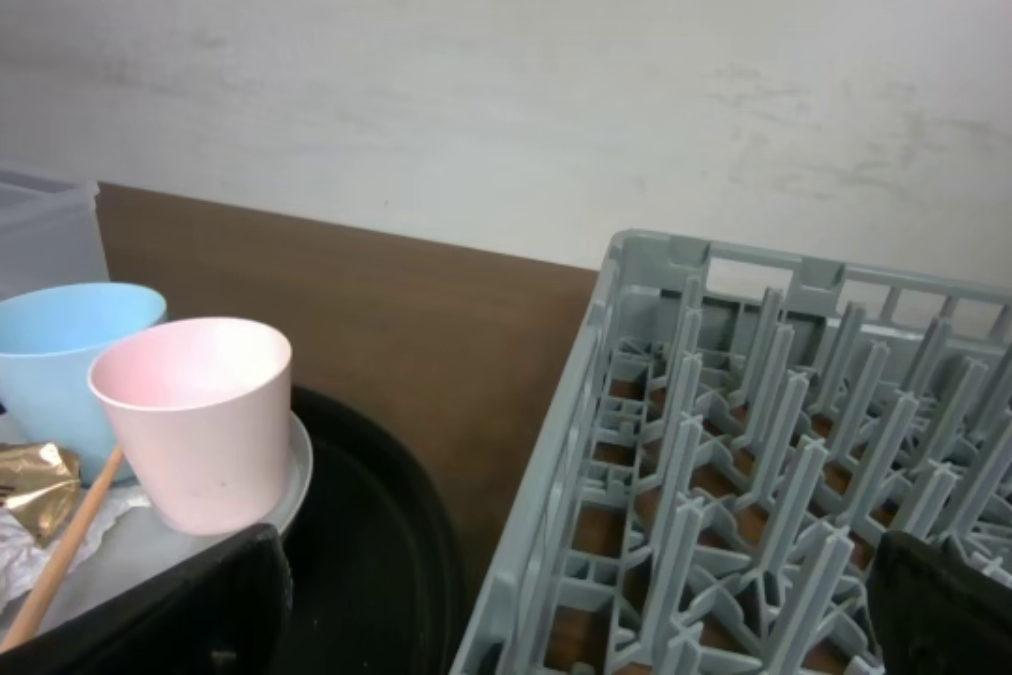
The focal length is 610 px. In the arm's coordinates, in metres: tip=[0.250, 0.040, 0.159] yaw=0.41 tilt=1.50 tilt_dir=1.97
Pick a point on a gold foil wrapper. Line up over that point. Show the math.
Gold foil wrapper: pixel (29, 469)
Where the gripper would land: below the picture
Error right in the picture ≈ -0.235 m
Error up in the picture ≈ 0.140 m
Picture right, in the arm's axes = (cos(yaw), sin(yaw)) = (cos(0.41), sin(0.41)) = (0.917, 0.399)
Picture up, in the arm's axes = (-sin(yaw), cos(yaw)) = (-0.399, 0.917)
Move = error right × picture right + error up × picture up = -0.235 × (0.917, 0.399) + 0.140 × (-0.399, 0.917) = (-0.271, 0.035) m
Target = tip + move = (0.250, 0.040) + (-0.271, 0.035) = (-0.021, 0.075) m
Distance to move = √((-0.271)² + 0.035²) = 0.273 m
Lined up before moving (within 0.02 m)? 0.273 ≥ 0.02, so no
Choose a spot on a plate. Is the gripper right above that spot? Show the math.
Plate: pixel (145, 546)
Where the gripper would land: below the picture
Error right in the picture ≈ -0.190 m
Error up in the picture ≈ 0.135 m
Picture right, in the arm's axes = (cos(yaw), sin(yaw)) = (cos(0.41), sin(0.41)) = (0.917, 0.399)
Picture up, in the arm's axes = (-sin(yaw), cos(yaw)) = (-0.399, 0.917)
Move = error right × picture right + error up × picture up = -0.190 × (0.917, 0.399) + 0.135 × (-0.399, 0.917) = (-0.228, 0.048) m
Target = tip + move = (0.250, 0.040) + (-0.228, 0.048) = (0.022, 0.088) m
Distance to move = √((-0.228)² + 0.048²) = 0.233 m
Lined up (within 0.02 m)? 0.233 ≥ 0.02, so no
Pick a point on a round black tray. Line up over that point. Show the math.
Round black tray: pixel (370, 542)
Where the gripper would land: below the picture
Error right in the picture ≈ -0.087 m
Error up in the picture ≈ 0.148 m
Picture right, in the arm's axes = (cos(yaw), sin(yaw)) = (cos(0.41), sin(0.41)) = (0.917, 0.399)
Picture up, in the arm's axes = (-sin(yaw), cos(yaw)) = (-0.399, 0.917)
Move = error right × picture right + error up × picture up = -0.087 × (0.917, 0.399) + 0.148 × (-0.399, 0.917) = (-0.139, 0.101) m
Target = tip + move = (0.250, 0.040) + (-0.139, 0.101) = (0.111, 0.141) m
Distance to move = √((-0.139)² + 0.101²) = 0.172 m
Lined up before moving (within 0.02 m)? 0.172 ≥ 0.02, so no
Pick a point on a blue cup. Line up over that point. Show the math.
Blue cup: pixel (53, 327)
Where the gripper would land: below the picture
Error right in the picture ≈ -0.252 m
Error up in the picture ≈ 0.193 m
Picture right, in the arm's axes = (cos(yaw), sin(yaw)) = (cos(0.41), sin(0.41)) = (0.917, 0.399)
Picture up, in the arm's axes = (-sin(yaw), cos(yaw)) = (-0.399, 0.917)
Move = error right × picture right + error up × picture up = -0.252 × (0.917, 0.399) + 0.193 × (-0.399, 0.917) = (-0.308, 0.076) m
Target = tip + move = (0.250, 0.040) + (-0.308, 0.076) = (-0.058, 0.116) m
Distance to move = √((-0.308)² + 0.076²) = 0.317 m
Lined up before moving (within 0.02 m)? 0.317 ≥ 0.02, so no
